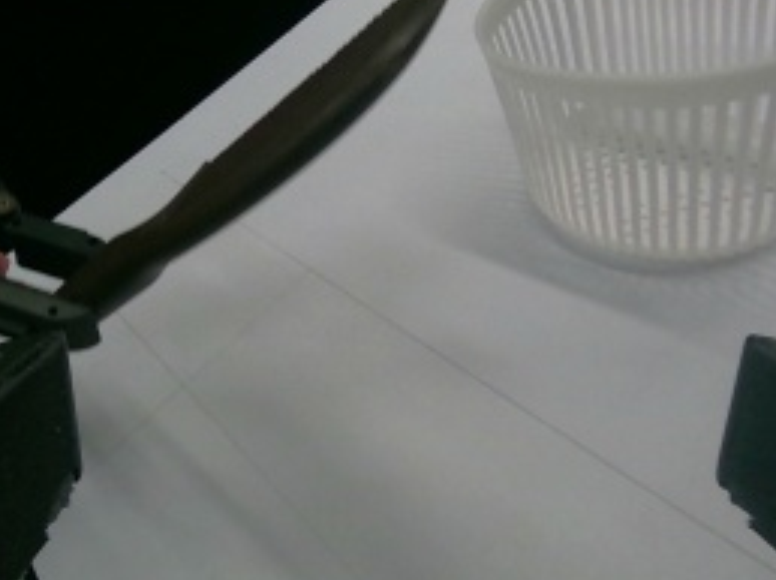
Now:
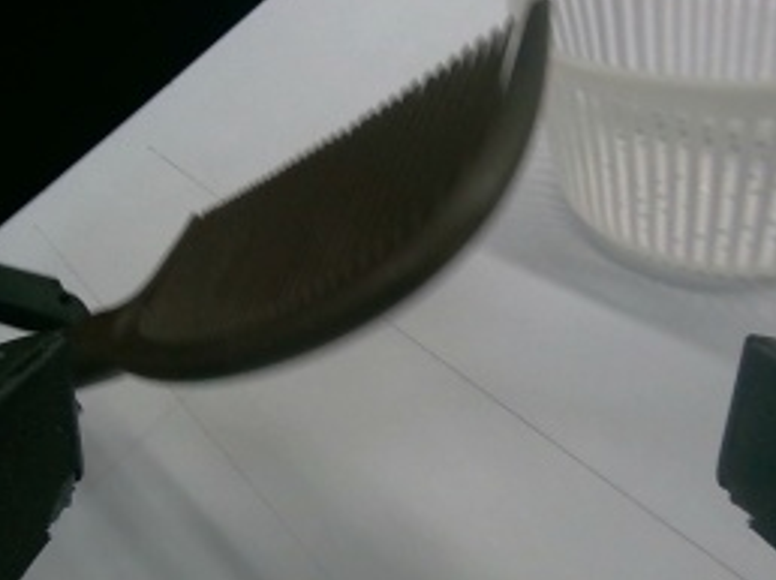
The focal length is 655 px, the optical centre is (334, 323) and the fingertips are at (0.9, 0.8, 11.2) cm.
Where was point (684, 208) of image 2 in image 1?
[631, 199]
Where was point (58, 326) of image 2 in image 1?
[81, 262]
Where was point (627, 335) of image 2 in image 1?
[586, 315]
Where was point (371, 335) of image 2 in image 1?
[357, 321]
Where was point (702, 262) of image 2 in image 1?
[649, 248]
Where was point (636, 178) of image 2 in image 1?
[587, 172]
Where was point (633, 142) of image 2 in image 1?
[582, 138]
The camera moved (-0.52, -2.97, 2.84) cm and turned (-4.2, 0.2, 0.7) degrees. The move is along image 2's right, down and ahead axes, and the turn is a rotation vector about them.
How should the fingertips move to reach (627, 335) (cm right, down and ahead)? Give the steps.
Match in image 1: (586, 315)
Lens distortion: small
With the camera's turn undone = (586, 315) rotated by (4.2, -0.2, -0.7) degrees = (584, 264)
Disparity in y = 264 - 335 = -71 px
Pixels from centre = 264 - 323 = -59 px
Depth = (focal length · move down - pixels from centre · move ahead) / disparity = (655 · (-2.97) - (-59) · 2.84) / (-71) = (-1945.35 - (-167.56)) / (-71) = -1777.79 / (-71) = 25.0 cm
Right of the camera = (x - centre x) · depth / focal length = (627 - 334) · 25.0 / 655 = 11.2 cm
Down from the camera = (y - centre y) · depth / focal length = (335 - 323) · 25.0 / 655 = 0.5 cm
From the fingertips = (right, down, depth) - fingertips = (11.2, 0.5, 25.0) - (0.9, 0.8, 11.2) = (10.3, -0.3, 13.8) cm
Would closing now pinch that exact spot? no
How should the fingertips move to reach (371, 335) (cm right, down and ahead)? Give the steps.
Match in image 1: (357, 321)
Lens distortion: small
With the camera's turn undone = (357, 321) rotated by (4.2, -0.2, -0.7) degrees = (354, 273)
Disparity in y = 273 - 335 = -62 px
Pixels from centre = 273 - 323 = -50 px
Depth = (focal length · move down - pixels from centre · move ahead) / disparity = (655 · (-2.97) - (-50) · 2.84) / (-62) = (-1945.35 - (-142)) / (-62) = -1803.35 / (-62) = 29.1 cm
Right of the camera = (x - centre x) · depth / focal length = (371 - 334) · 29.1 / 655 = 1.6 cm
Down from the camera = (y - centre y) · depth / focal length = (335 - 323) · 29.1 / 655 = 0.5 cm
From the fingertips = (right, down, depth) - fingertips = (1.6, 0.5, 29.1) - (0.9, 0.8, 11.2) = (0.7, -0.3, 17.9) cm
Would closing now pinch that exact spot? no
